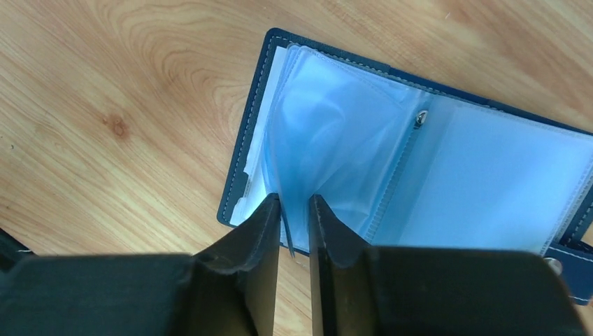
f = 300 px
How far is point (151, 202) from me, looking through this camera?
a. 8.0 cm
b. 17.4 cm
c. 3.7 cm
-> b. 17.4 cm
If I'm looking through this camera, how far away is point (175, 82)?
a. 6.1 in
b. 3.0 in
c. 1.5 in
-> a. 6.1 in
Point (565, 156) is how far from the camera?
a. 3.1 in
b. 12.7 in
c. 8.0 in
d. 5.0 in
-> d. 5.0 in
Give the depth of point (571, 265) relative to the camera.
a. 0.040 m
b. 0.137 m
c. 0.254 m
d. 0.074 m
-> b. 0.137 m
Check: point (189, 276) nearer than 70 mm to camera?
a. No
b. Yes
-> b. Yes
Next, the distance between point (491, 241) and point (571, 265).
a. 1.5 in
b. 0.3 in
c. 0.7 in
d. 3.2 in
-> a. 1.5 in
